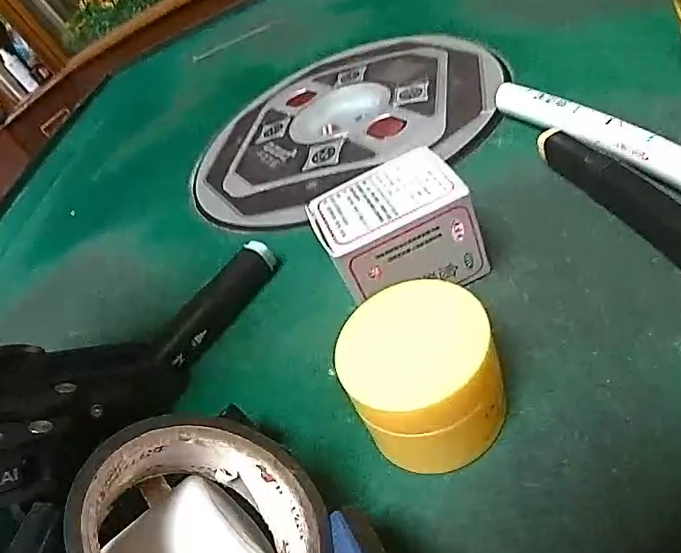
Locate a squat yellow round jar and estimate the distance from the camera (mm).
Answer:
(422, 375), 122 mm

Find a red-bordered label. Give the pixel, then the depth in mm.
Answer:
[396,220], 161 mm

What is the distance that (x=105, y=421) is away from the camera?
15.7 cm

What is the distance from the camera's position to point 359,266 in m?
0.165

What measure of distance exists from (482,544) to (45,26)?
65.12 inches

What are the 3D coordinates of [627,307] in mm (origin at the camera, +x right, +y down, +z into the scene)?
(88, 5, 150)

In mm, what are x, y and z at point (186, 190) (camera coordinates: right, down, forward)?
(-90, -54, 318)

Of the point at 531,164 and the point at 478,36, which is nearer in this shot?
the point at 531,164

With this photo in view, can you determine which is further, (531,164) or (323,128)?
(323,128)

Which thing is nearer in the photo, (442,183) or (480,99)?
(442,183)

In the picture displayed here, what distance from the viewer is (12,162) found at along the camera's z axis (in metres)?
1.412

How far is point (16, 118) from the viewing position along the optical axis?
1.355m

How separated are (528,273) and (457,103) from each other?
0.401 feet

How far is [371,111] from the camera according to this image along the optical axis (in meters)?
0.289

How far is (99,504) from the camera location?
0.094 meters

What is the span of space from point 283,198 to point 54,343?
0.145 metres

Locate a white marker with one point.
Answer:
(652, 163)

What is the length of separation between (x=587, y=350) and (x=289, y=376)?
9.7cm

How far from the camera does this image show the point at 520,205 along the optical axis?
7.73 inches

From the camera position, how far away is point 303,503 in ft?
0.346
